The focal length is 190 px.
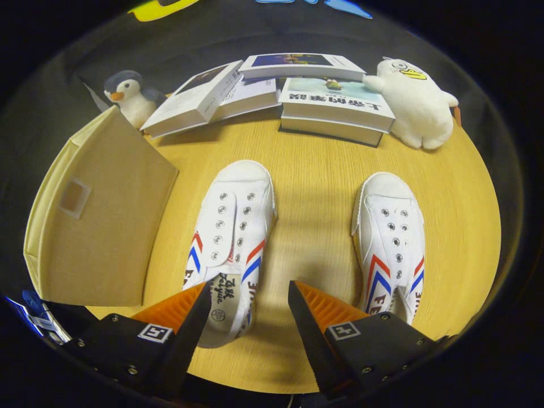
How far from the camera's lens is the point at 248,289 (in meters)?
0.141

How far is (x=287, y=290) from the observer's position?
18.9 centimetres

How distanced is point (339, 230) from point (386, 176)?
94 millimetres

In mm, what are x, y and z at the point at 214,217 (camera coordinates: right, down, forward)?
(-58, 15, 183)

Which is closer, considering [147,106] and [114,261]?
[114,261]

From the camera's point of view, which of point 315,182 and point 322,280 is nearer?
point 322,280

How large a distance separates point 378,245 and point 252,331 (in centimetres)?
17.6

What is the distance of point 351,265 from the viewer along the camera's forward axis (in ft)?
0.633

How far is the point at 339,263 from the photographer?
0.643 ft

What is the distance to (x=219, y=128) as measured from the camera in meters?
0.321

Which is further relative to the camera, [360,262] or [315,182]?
[315,182]

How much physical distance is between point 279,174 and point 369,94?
226 mm

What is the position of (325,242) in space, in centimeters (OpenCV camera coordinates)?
(6.4, 5.1, 20.9)

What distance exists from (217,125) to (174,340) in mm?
377

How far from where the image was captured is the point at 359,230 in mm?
176

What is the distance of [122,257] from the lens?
0.167 meters

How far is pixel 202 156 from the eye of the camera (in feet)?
0.965

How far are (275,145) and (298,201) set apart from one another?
0.114 meters

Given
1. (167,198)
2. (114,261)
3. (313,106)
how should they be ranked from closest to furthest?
(114,261) → (313,106) → (167,198)

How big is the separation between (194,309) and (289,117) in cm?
28.1

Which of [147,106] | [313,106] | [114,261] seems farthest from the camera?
[147,106]

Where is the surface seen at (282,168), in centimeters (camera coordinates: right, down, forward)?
(1.6, -5.8, 26.1)

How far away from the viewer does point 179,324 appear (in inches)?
2.72
